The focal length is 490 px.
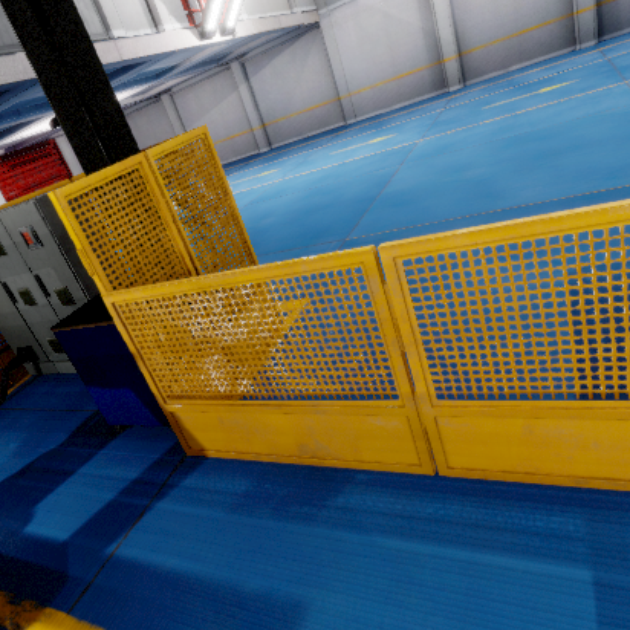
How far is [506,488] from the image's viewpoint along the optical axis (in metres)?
2.84

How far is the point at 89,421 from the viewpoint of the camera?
4.89 metres

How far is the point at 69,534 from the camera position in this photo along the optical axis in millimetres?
3442

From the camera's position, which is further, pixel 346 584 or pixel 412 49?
pixel 412 49

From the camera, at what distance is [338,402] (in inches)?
120

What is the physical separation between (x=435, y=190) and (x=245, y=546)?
6760 millimetres

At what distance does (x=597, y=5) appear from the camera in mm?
16216

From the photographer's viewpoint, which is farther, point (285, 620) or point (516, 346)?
point (516, 346)

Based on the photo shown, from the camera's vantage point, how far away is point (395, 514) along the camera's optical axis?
287cm

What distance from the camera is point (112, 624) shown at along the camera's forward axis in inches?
106

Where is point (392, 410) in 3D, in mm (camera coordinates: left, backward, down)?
(-426, -2902, 556)

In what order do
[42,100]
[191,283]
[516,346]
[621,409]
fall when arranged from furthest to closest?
1. [42,100]
2. [516,346]
3. [191,283]
4. [621,409]

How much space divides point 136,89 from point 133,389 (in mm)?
14566

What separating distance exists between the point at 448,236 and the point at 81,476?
364 cm

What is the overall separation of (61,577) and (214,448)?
4.42 ft

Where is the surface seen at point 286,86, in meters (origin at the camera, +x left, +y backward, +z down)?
(1.30, -20.43, -9.44)

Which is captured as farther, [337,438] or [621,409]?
[337,438]

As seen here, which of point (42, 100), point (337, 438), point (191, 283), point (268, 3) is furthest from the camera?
point (268, 3)

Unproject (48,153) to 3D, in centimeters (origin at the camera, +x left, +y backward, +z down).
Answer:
(1191, -2053, -717)

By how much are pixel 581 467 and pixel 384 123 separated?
16.1m

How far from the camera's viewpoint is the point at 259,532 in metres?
3.00

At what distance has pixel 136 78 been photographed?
563 inches

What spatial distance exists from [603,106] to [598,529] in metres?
9.24
